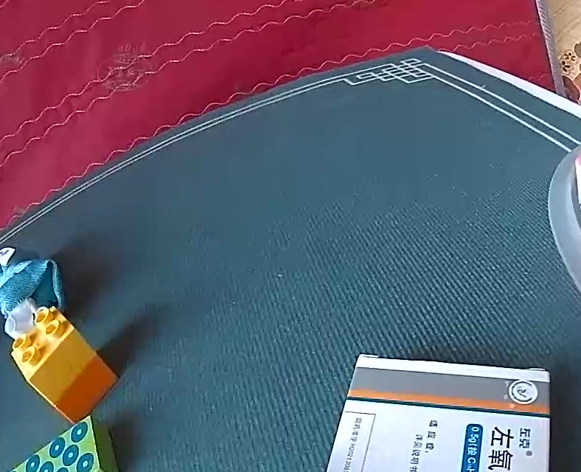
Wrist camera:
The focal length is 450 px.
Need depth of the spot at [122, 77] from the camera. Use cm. 51.8 centimeters
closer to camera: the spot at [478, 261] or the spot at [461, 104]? The spot at [478, 261]
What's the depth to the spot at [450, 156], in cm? 26.9 centimeters
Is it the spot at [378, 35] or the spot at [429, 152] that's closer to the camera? The spot at [429, 152]
